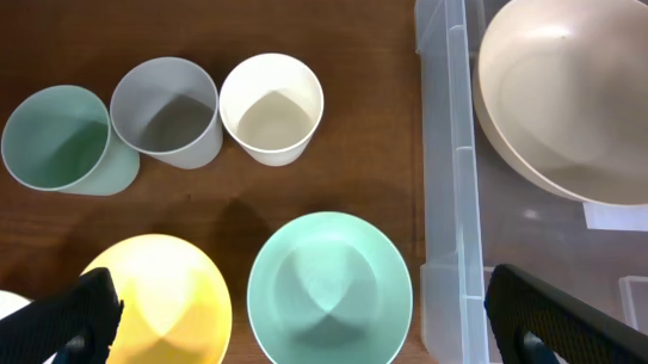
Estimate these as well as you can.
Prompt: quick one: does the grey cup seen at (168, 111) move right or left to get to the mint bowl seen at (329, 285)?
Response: right

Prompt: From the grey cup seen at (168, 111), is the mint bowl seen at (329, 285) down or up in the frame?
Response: down

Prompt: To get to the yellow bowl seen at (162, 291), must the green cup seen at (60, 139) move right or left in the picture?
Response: right

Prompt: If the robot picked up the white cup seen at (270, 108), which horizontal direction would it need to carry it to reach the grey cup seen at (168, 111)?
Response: left

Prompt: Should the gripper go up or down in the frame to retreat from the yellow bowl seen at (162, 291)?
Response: up

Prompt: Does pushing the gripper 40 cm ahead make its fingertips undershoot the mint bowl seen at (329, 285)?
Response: no

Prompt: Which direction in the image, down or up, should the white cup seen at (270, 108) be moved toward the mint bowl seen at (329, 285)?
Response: down

